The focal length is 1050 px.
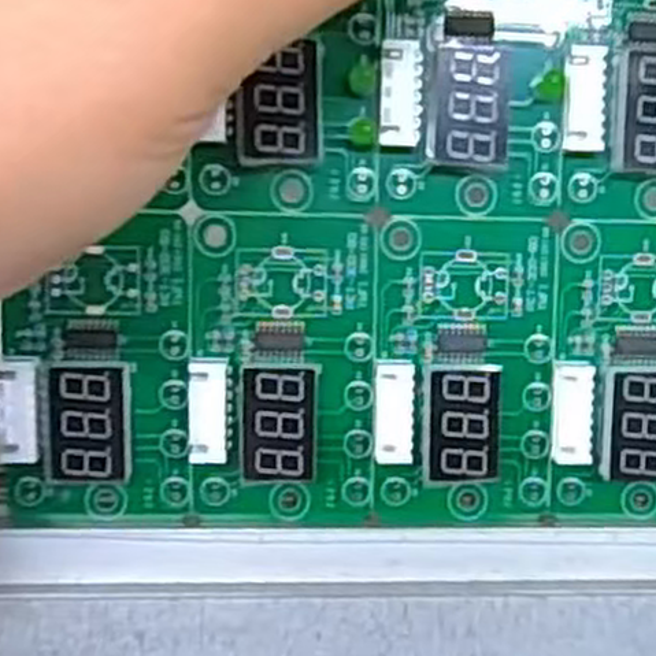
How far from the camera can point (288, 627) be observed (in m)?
0.207

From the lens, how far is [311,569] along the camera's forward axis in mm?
212

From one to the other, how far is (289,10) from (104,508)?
0.117 metres

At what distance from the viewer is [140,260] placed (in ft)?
0.693

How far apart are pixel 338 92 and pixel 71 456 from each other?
0.088m

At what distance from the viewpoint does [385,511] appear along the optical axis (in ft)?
0.708

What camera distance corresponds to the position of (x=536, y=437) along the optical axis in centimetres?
21.5

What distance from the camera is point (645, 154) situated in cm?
20.3

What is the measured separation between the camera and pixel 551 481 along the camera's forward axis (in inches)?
8.51

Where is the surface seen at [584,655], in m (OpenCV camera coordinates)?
(0.052, 0.067, 0.208)

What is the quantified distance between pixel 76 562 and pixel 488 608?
0.083 metres

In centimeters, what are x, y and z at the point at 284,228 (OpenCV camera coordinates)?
(-0.9, -2.0, 21.1)

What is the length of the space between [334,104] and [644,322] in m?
0.077

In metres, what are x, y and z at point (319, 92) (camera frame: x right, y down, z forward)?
(-0.001, -0.045, 0.202)

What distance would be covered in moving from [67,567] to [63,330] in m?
0.047

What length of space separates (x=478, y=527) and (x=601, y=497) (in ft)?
0.089

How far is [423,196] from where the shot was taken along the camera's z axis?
8.29 inches

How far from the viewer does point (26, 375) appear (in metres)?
0.208
